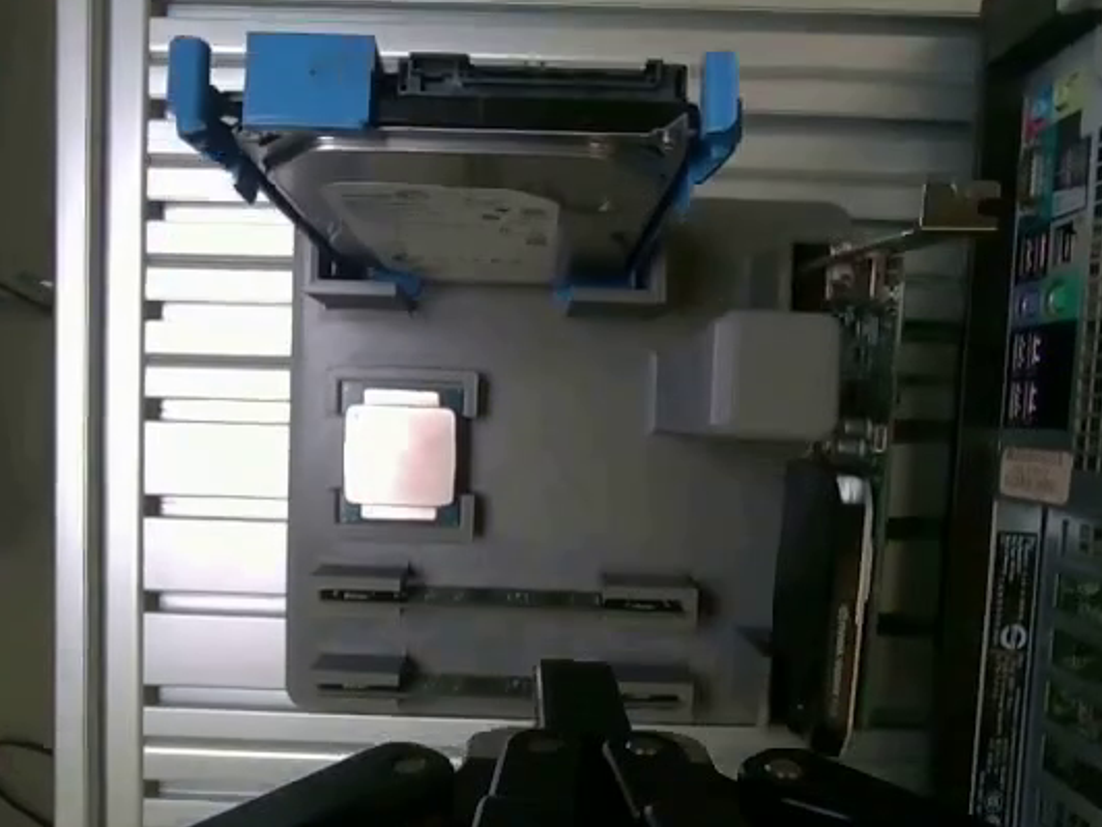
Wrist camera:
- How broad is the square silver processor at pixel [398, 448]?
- about 4.1 cm
